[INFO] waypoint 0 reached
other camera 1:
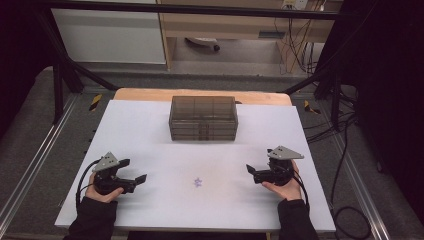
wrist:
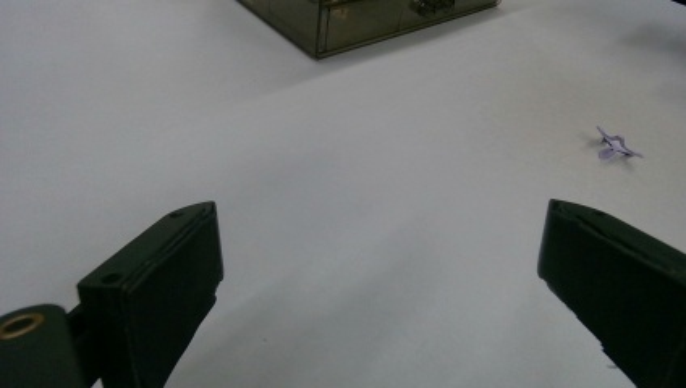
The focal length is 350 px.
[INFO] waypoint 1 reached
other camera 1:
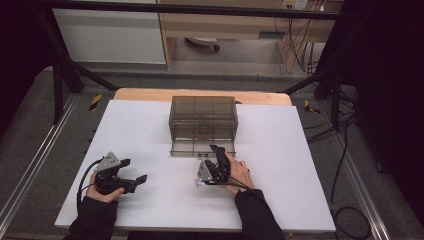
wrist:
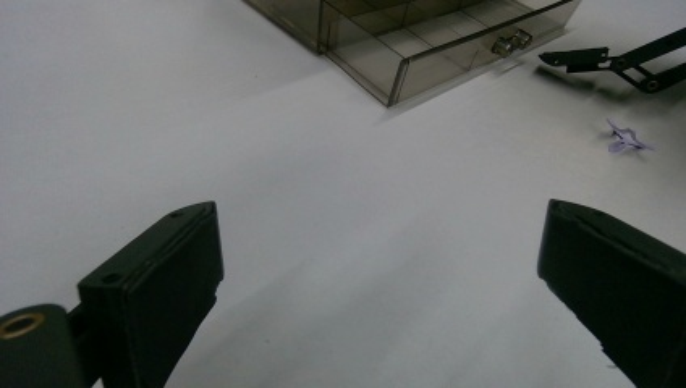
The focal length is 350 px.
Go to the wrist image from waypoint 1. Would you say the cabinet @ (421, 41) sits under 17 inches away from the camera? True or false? true
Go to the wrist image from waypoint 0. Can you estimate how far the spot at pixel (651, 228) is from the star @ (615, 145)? Between the star @ (615, 145) and the spot at pixel (651, 228), the distance is 2.6 inches.
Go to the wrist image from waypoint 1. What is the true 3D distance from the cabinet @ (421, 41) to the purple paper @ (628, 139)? The cabinet @ (421, 41) and the purple paper @ (628, 139) sit about 5.9 inches from each other.
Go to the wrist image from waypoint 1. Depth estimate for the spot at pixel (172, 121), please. The z-distance from the camera to the spot at pixel (172, 121) is 7.0 inches.
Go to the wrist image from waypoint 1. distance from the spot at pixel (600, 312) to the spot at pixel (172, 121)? From the spot at pixel (600, 312) to the spot at pixel (172, 121) it is 7.4 inches.
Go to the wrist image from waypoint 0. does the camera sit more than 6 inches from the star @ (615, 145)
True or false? true
